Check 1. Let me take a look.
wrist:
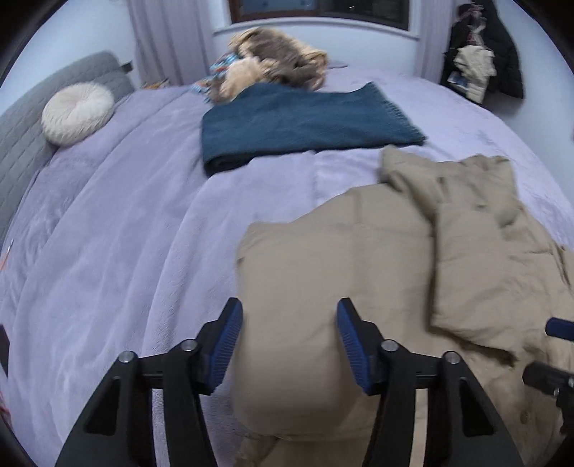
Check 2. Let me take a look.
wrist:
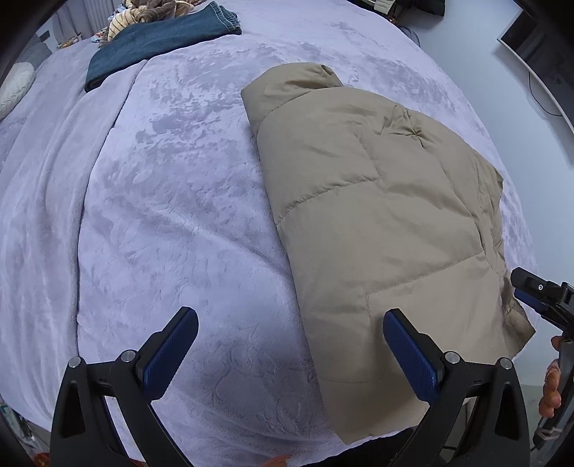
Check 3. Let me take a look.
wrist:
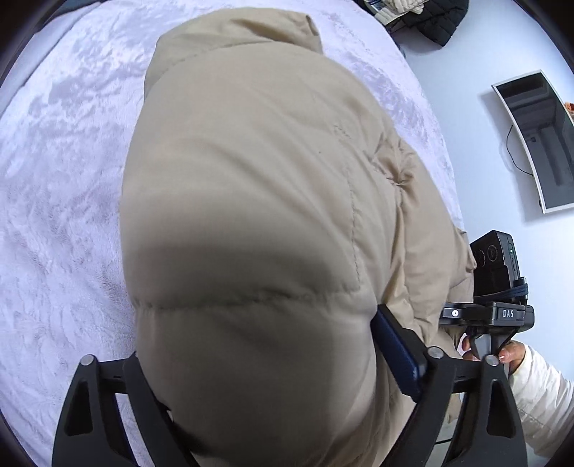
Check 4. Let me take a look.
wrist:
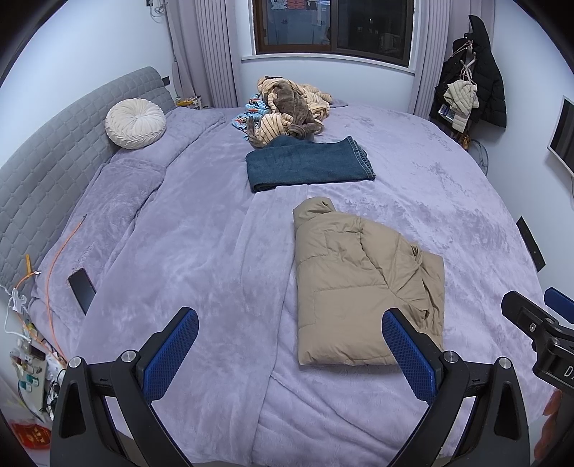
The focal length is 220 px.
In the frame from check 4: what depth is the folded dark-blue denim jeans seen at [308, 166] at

72.9 cm

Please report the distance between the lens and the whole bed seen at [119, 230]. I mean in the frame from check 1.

23.9 cm

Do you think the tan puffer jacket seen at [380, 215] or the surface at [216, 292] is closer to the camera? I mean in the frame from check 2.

the tan puffer jacket seen at [380, 215]

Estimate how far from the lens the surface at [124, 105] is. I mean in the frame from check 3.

12.8 cm

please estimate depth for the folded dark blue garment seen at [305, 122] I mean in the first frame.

35.6 cm

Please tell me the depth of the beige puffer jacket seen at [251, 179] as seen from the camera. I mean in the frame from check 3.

7.2 cm

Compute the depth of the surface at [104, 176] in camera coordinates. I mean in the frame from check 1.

31.2 cm

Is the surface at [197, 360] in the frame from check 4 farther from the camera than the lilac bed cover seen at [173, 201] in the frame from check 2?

yes

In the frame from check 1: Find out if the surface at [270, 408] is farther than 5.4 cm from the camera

yes

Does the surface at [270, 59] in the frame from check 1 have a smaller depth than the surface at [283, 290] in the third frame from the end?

no

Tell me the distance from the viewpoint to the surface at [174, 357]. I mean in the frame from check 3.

5.8 cm

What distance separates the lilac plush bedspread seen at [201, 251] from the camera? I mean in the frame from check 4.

52.7 cm

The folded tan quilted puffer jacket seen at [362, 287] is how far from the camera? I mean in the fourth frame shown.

35.9 cm

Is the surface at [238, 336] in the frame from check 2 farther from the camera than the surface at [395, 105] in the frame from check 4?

no

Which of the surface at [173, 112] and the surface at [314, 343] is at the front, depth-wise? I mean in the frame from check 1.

the surface at [314, 343]

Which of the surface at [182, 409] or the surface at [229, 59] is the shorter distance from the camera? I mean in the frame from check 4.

the surface at [182, 409]

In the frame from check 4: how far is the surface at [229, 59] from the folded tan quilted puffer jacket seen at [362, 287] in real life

197.0 cm

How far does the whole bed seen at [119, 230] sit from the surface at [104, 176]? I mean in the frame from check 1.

19.1 cm

